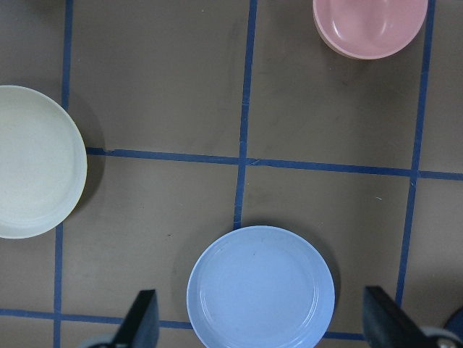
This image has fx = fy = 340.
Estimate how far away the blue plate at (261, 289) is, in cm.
46.8
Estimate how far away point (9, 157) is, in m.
0.464
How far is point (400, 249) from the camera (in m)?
0.480
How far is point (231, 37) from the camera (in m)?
0.455
